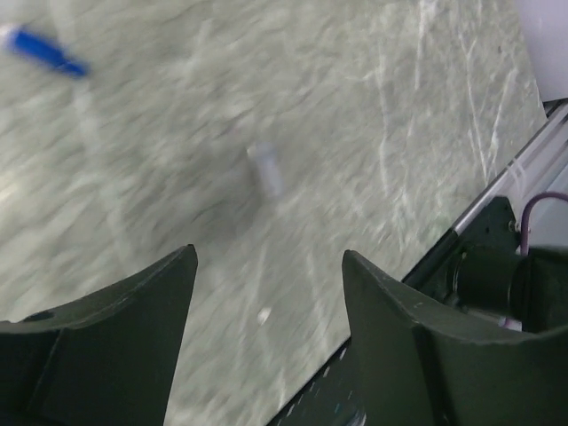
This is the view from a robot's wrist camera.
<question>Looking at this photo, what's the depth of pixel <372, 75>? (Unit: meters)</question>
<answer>Pixel <372, 75> sits 0.294 m from the camera.</answer>
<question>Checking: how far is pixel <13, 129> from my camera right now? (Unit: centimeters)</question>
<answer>The camera sees pixel <13, 129> at a depth of 18.3 cm.</answer>
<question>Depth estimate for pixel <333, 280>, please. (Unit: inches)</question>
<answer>Along the camera's viewing axis, pixel <333, 280> is 11.3 in out.</answer>
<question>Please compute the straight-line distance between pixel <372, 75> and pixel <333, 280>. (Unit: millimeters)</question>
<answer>The actual distance between pixel <372, 75> and pixel <333, 280> is close to 177 mm.</answer>
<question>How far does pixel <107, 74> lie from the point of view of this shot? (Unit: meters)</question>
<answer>The camera sees pixel <107, 74> at a depth of 0.202 m.</answer>
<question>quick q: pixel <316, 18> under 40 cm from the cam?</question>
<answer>yes</answer>
